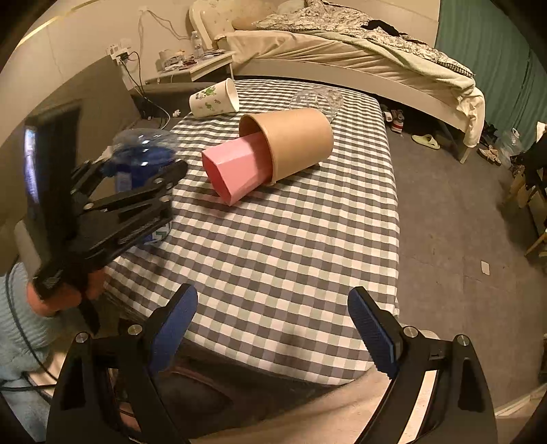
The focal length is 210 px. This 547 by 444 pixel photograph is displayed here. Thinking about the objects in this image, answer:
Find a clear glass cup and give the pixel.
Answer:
(318,99)

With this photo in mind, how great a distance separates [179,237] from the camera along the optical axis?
0.724ft

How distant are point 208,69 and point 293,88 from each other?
0.896 m

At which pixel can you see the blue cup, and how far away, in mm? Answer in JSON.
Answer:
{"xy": [144, 154], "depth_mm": 149}

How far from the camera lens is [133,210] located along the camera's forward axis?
12.1cm

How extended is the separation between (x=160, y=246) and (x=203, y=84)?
81.2 cm

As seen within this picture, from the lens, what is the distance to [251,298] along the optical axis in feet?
0.602

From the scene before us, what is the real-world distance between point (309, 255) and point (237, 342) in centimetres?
10.7

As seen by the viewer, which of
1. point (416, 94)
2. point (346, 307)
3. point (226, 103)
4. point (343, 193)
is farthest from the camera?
point (416, 94)

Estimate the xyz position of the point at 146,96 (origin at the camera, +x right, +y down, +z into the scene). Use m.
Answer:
(-0.641, -0.665, 0.759)

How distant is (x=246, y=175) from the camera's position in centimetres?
21.1

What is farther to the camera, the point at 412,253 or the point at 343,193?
the point at 412,253

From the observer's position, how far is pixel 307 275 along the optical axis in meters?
0.193

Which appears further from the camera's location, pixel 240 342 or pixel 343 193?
pixel 343 193

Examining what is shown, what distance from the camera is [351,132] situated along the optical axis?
32.0 centimetres

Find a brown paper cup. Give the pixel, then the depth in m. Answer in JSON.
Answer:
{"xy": [294, 140], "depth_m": 0.204}

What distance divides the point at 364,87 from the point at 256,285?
4.658 feet

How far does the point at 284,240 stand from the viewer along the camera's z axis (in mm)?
215

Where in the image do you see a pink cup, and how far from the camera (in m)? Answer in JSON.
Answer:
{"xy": [236, 171], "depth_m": 0.202}

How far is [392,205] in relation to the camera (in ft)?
0.766

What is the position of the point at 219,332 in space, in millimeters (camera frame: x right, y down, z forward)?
(-48, 92, 167)
